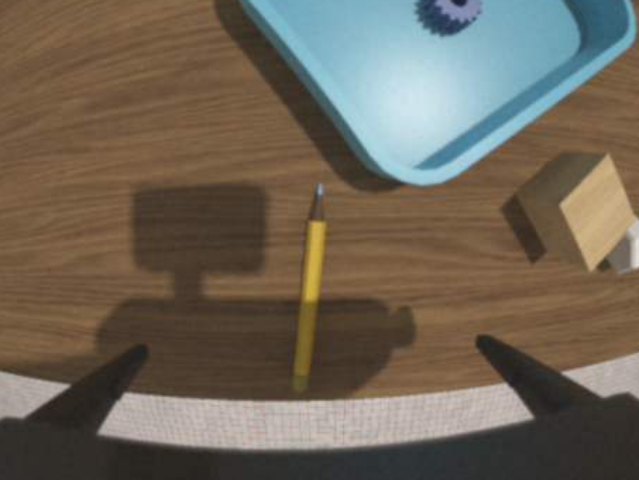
(1) How far is the block at (579, 208) from me, looking through this camera in centimetres? Reply in plain English.
Solution: The camera is 11.8 cm from the block at (579, 208).
(2) Between the pencil at (309, 292) and the gear at (449, 13), how far is it in centimetres? Reply in plain English.
Solution: 12.8 cm
(3) What's the distance to the gear at (449, 13) from the camera position in centimetres? Reply in plain English.
Solution: It's 11.9 cm away.
